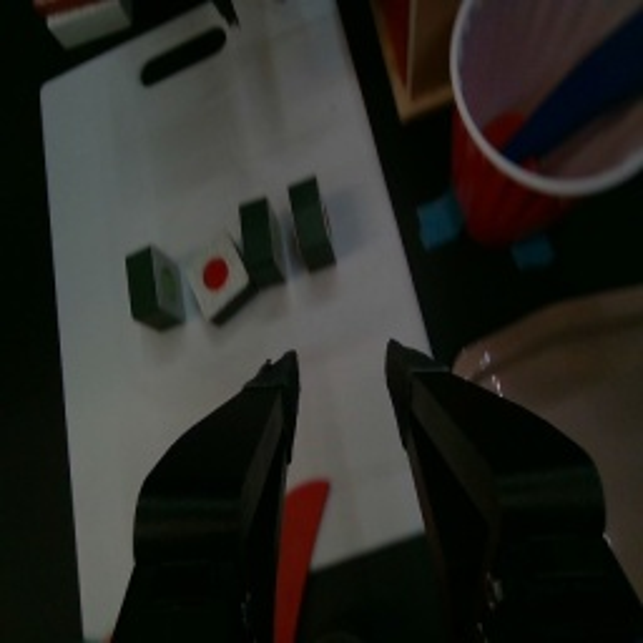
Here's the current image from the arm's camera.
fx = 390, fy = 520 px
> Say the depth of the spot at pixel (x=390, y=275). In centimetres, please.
About 29.0 centimeters
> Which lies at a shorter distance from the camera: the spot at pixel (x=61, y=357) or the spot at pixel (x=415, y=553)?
The spot at pixel (x=415, y=553)
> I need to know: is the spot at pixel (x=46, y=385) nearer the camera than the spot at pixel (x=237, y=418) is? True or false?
False
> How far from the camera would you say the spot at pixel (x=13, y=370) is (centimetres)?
About 32.7 centimeters
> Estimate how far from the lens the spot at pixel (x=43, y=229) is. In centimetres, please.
About 34.8 centimeters
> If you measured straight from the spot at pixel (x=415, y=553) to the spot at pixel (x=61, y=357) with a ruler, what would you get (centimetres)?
About 29.9 centimeters
